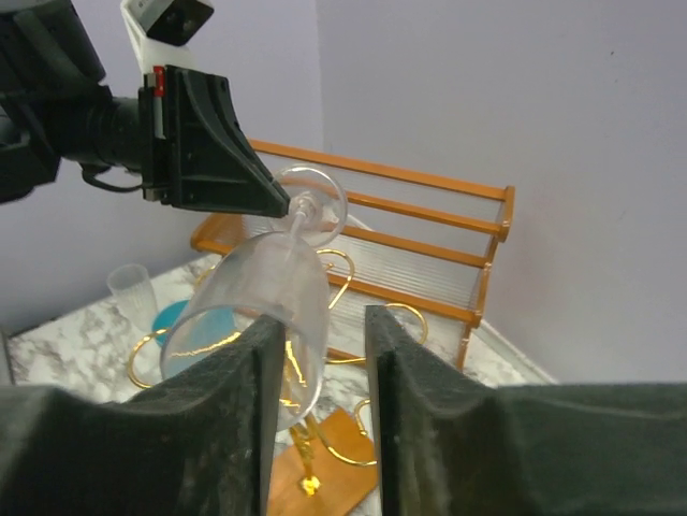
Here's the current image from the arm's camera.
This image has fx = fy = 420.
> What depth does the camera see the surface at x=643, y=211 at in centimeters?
About 51.1 centimetres from the camera.
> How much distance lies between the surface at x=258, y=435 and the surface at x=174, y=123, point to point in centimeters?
26.2 centimetres
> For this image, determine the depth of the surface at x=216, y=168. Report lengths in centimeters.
I'd say 31.2 centimetres.
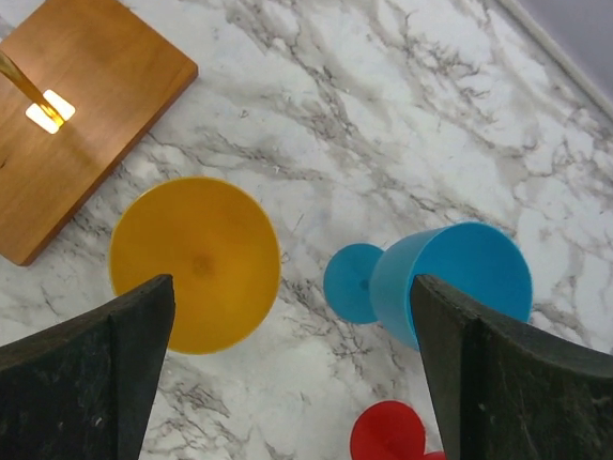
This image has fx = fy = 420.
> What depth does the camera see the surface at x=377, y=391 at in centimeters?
About 38.8 centimetres from the camera.
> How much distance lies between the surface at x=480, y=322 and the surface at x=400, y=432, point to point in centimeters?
33.7 centimetres
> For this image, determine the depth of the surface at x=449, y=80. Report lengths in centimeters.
I'd say 43.8 centimetres.
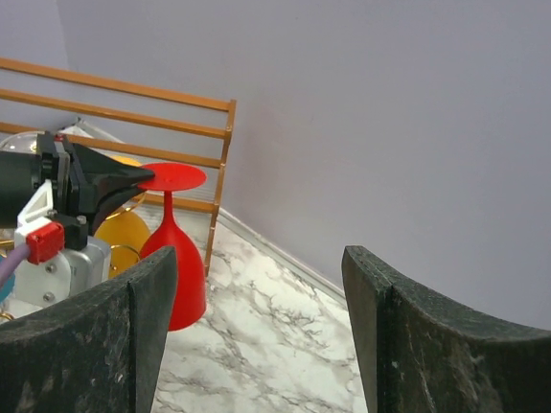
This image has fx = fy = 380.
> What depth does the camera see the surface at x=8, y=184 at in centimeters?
About 25.0 centimetres from the camera.
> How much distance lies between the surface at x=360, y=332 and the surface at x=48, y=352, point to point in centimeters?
9.0 centimetres
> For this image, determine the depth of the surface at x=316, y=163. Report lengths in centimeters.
I'd say 69.6 centimetres.
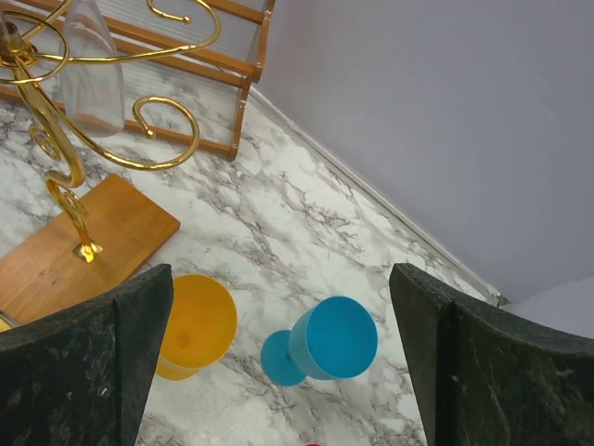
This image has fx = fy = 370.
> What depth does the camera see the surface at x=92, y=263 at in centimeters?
About 45.2 centimetres from the camera.
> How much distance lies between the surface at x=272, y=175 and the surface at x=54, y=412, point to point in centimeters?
58.3 centimetres
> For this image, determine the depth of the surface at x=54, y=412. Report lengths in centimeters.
I'd say 7.4 centimetres.
